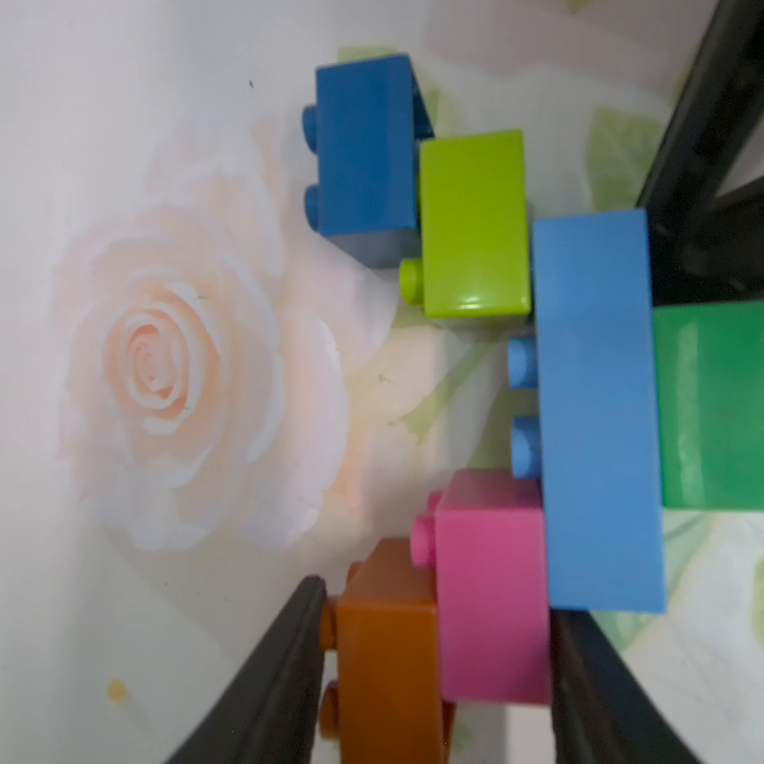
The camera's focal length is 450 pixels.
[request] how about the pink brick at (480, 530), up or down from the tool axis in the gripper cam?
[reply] Up.
